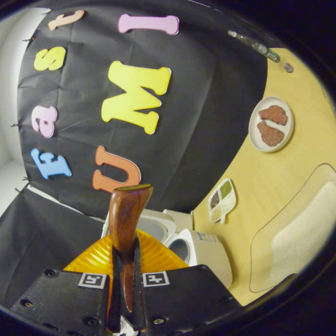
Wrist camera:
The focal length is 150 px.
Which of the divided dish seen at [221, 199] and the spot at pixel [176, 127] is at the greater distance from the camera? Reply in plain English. That's the spot at pixel [176, 127].
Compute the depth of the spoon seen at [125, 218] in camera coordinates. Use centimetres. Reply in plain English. About 9.4 cm.
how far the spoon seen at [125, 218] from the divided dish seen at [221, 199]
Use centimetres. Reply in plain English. I'd say 54.2 cm.
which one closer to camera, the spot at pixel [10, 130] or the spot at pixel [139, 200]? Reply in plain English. I'd say the spot at pixel [139, 200].
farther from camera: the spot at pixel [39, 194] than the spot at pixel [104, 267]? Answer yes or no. yes
